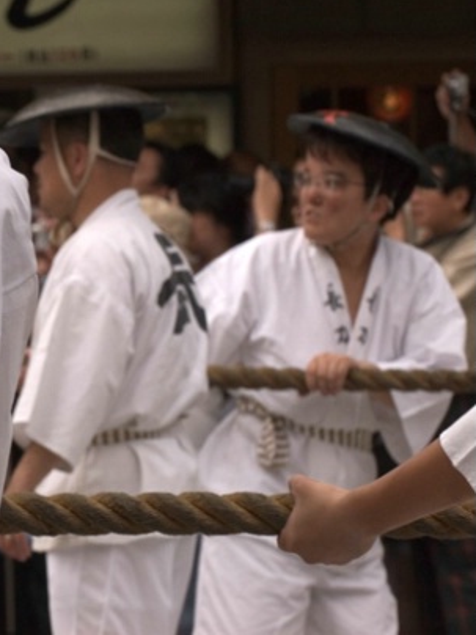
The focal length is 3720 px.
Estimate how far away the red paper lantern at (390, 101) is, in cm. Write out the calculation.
Opposite edges: (368, 103), (413, 103)
Real span ≈ 25.0 cm
Span in pixels = 413 − 368 = 45 px
Depth = focal length × real span / span in pixels = 3720 × 25.0 / 45 = 2066.7 cm
